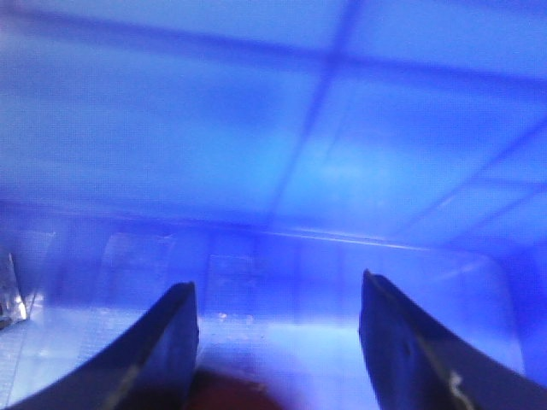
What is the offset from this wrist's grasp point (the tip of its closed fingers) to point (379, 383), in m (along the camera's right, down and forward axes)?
(0.023, 0.013, -0.015)

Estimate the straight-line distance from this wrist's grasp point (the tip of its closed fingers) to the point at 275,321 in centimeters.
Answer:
8.8

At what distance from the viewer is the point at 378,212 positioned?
0.185 m

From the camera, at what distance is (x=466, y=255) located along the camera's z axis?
0.225m

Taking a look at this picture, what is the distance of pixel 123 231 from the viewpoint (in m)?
0.205

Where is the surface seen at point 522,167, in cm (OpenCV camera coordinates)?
(8.7, -0.9, 14.6)

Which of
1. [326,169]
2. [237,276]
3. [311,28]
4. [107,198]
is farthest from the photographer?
[237,276]

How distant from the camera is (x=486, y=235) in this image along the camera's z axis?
20.2cm

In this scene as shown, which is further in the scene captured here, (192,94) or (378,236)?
(378,236)

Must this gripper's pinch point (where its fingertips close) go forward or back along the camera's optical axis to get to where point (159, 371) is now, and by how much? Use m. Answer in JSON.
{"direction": "back", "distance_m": 0.034}

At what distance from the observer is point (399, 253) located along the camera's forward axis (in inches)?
8.74

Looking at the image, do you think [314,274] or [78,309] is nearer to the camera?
[78,309]

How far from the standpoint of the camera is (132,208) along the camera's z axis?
0.194 meters

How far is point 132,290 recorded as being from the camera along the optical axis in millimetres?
197

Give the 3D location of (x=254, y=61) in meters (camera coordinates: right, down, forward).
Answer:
(-0.004, -0.033, 0.104)

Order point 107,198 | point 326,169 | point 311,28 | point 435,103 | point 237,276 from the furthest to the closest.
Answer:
point 237,276 > point 107,198 > point 326,169 > point 435,103 > point 311,28

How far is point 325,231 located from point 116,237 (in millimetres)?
102

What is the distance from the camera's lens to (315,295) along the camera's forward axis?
208 mm

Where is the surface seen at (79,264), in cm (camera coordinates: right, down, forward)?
(-8.9, 3.2, 19.8)

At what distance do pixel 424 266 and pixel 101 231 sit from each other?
16.4 cm

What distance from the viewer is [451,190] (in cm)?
16.3

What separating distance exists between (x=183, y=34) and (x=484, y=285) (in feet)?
0.656

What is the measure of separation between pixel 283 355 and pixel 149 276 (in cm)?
7.3

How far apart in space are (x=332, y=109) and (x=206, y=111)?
0.120ft

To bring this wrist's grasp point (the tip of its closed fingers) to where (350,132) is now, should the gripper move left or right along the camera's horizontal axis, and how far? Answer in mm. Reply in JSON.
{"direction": "right", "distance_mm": 22}

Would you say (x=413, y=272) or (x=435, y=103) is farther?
(x=413, y=272)

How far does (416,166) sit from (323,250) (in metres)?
0.082
